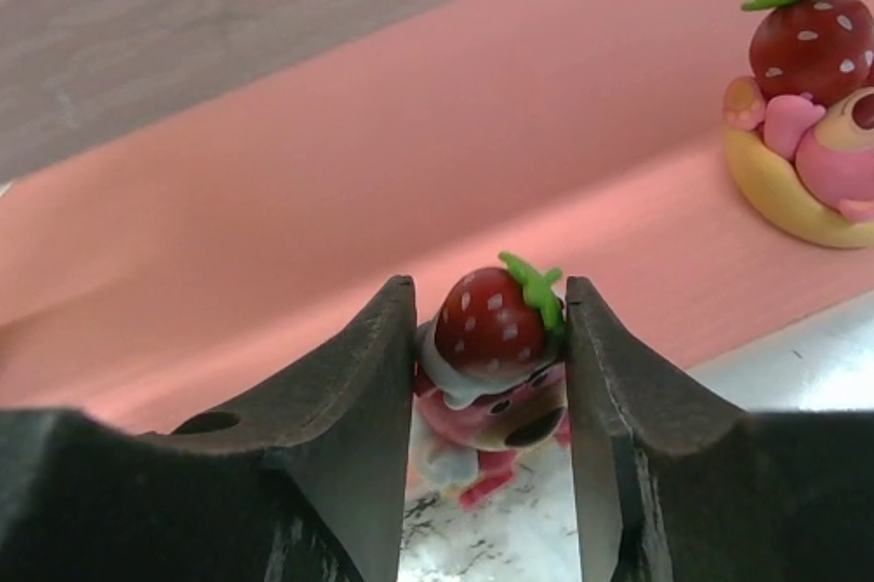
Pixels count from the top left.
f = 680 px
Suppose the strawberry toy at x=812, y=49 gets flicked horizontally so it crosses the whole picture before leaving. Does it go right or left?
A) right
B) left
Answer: B)
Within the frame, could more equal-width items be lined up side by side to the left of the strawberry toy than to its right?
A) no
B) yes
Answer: B)
